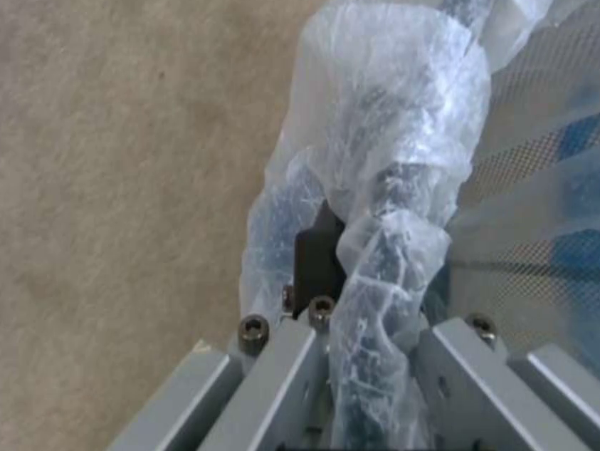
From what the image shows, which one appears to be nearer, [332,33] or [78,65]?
[332,33]

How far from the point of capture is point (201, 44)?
0.37 m

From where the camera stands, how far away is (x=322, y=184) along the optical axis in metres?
0.14

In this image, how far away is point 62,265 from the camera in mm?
342

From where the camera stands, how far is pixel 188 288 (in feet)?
1.17

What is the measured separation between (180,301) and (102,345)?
3.15 inches

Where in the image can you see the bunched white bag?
(387, 180)

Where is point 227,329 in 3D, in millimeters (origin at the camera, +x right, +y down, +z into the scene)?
(-75, 81, 361)

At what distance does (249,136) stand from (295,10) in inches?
4.64

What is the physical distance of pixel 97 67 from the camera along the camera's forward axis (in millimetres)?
356

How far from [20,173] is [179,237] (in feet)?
0.52

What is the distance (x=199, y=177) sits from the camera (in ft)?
1.19

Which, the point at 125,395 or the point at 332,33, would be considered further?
the point at 125,395

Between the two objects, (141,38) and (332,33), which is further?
(141,38)

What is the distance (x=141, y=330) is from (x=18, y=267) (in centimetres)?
12.3

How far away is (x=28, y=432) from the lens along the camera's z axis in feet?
1.08

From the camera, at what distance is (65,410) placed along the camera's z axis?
335mm

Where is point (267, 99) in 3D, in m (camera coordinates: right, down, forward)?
(-0.034, -0.101, 0.375)
